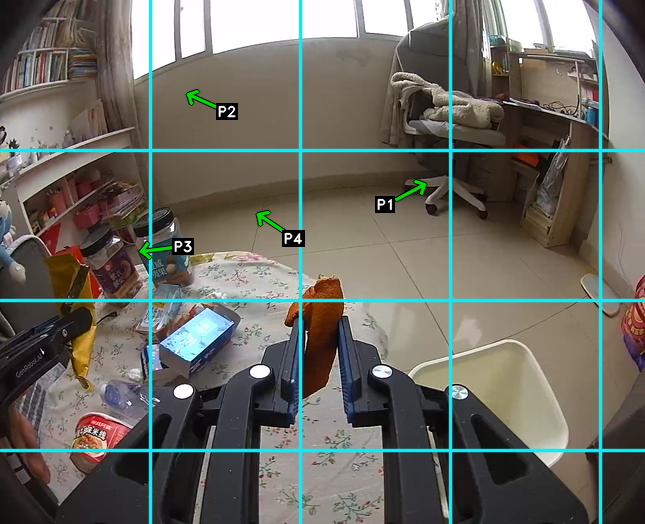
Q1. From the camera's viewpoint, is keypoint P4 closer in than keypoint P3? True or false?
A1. false

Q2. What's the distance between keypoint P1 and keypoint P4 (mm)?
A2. 1027 millimeters

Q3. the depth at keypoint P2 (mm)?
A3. 1121 millimeters

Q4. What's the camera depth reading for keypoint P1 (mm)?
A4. 1411 millimeters

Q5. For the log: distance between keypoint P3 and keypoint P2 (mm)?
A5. 1363 millimeters

